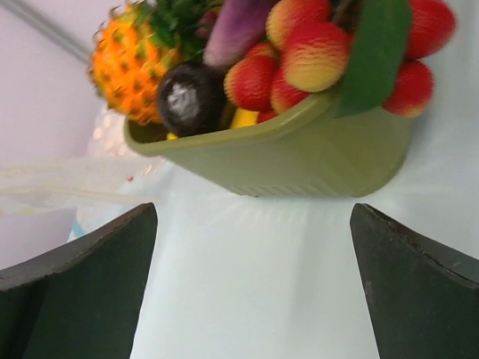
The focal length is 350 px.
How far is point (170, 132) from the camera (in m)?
0.314
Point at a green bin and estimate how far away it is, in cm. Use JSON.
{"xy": [306, 151], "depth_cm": 25.2}
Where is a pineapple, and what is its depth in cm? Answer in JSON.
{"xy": [145, 39], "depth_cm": 29.6}
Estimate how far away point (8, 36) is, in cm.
73.4
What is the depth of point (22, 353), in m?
0.069
